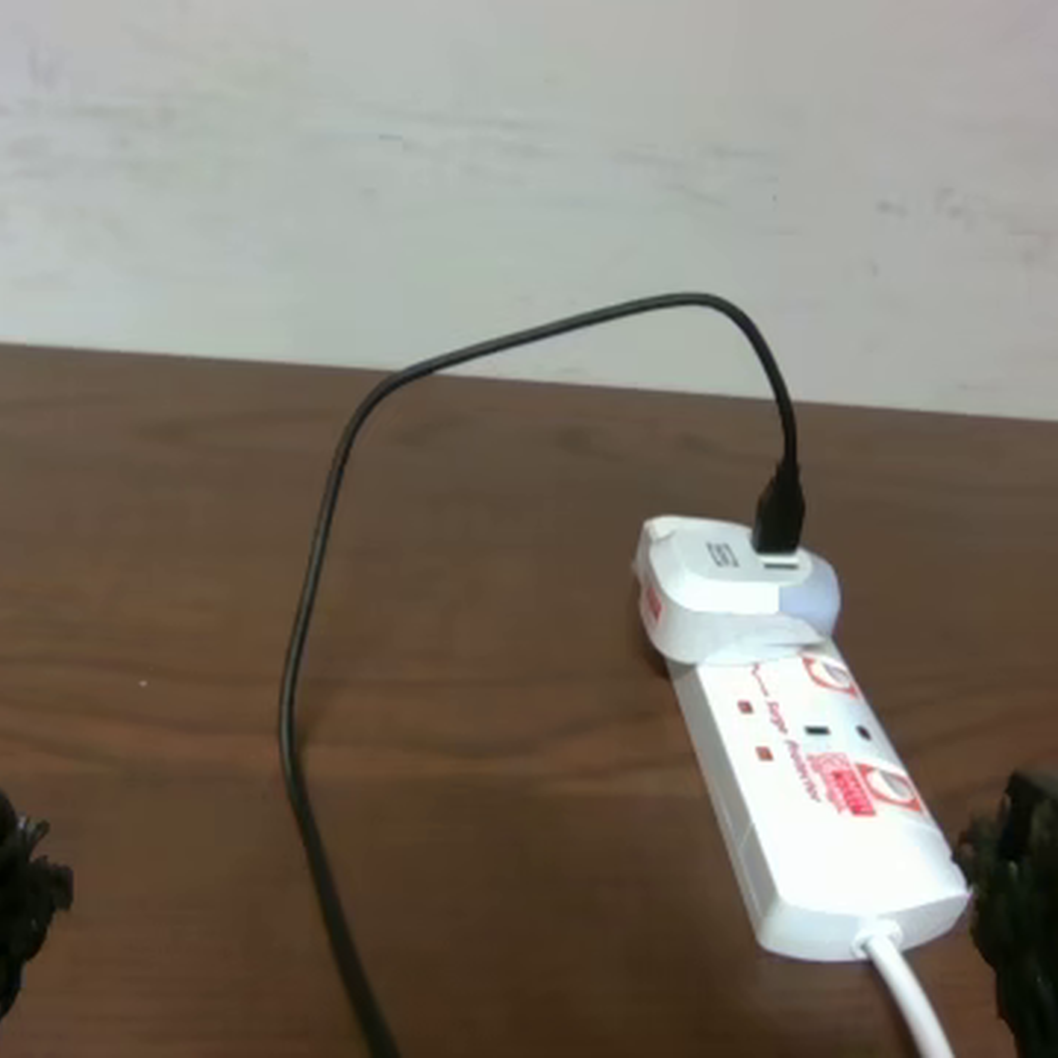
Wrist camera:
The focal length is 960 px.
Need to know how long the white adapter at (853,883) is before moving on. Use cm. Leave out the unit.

15.9

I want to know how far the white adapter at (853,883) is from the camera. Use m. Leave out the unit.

0.272

